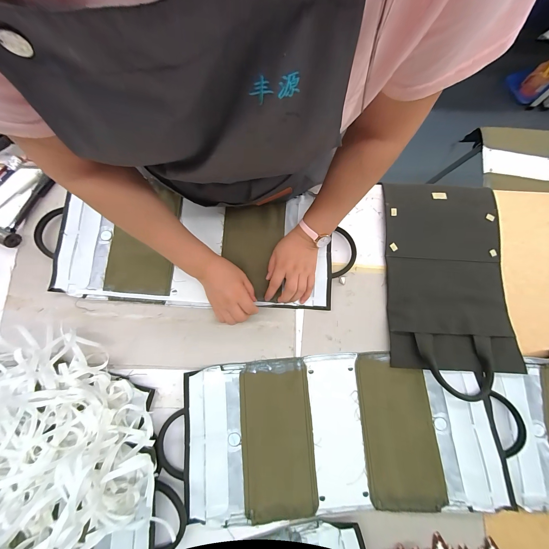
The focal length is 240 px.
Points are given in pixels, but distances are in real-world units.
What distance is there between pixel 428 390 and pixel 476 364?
99 mm

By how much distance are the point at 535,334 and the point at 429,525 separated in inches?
15.21

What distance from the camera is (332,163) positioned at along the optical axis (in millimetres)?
368

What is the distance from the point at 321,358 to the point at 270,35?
17.10 inches

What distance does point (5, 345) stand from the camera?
0.343m

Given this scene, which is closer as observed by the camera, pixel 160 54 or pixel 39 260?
pixel 160 54

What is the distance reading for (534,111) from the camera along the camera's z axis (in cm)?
148.8

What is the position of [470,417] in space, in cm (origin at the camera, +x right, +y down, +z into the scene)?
(33.7, 24.7, 41.3)

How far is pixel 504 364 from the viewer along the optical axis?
16.87 inches

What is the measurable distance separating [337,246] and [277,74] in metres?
0.351

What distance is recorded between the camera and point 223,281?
393 millimetres

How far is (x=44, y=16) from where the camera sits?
0.121m

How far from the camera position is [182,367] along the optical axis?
1.426 ft

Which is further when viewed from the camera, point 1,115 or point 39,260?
point 39,260

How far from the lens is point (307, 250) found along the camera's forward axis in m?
0.440

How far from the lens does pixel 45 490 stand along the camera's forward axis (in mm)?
324

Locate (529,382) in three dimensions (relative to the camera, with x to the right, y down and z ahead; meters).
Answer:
(0.451, 0.192, 0.425)

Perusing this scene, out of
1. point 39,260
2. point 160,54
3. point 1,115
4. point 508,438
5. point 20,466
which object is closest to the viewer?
point 160,54

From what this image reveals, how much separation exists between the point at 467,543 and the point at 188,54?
73.3cm

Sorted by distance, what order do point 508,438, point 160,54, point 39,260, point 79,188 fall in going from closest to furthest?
1. point 160,54
2. point 79,188
3. point 508,438
4. point 39,260

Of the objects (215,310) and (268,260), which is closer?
(215,310)

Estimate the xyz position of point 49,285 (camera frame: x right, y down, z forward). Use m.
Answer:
(-0.419, 0.021, 0.447)

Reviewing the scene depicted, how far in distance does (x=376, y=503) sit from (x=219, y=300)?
16.89 inches
